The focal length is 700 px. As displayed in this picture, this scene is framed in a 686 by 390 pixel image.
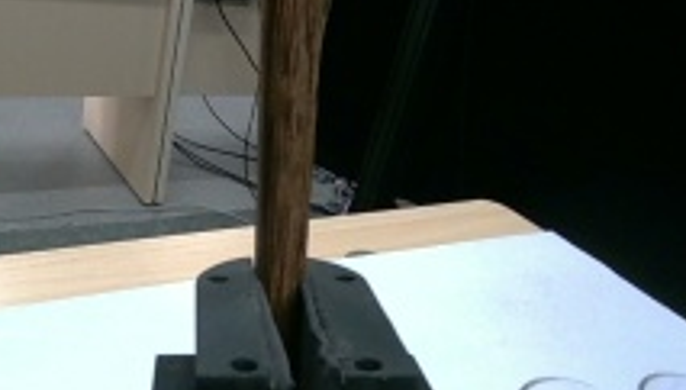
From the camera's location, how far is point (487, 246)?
26.91 inches

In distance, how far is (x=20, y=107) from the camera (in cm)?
235.3

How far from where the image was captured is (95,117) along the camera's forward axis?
2216mm

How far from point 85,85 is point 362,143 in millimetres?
726

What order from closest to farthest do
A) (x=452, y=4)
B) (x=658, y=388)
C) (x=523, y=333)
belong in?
(x=658, y=388), (x=523, y=333), (x=452, y=4)

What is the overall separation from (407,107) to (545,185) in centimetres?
35.9

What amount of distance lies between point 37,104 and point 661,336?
2312mm

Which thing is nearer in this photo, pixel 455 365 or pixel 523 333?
pixel 455 365

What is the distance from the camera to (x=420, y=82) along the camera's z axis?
66.31 inches

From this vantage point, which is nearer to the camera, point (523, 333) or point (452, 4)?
point (523, 333)

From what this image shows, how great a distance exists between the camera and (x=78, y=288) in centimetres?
48.9

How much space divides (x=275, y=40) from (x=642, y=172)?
4.714ft

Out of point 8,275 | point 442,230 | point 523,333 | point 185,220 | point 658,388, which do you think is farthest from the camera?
point 185,220

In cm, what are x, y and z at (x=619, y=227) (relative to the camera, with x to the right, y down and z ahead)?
(52.3, 6.8, 145.9)

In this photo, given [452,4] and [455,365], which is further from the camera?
[452,4]

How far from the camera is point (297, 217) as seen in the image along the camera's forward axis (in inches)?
3.81

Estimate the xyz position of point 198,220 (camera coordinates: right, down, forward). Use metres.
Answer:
(-0.413, 0.072, 1.954)

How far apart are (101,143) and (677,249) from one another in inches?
64.21

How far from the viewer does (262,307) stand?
0.304 ft

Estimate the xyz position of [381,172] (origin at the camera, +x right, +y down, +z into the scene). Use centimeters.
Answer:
(8.9, -5.3, 180.8)

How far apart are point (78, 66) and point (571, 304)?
1387 millimetres

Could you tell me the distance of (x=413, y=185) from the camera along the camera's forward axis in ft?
6.05

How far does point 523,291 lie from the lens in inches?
24.42
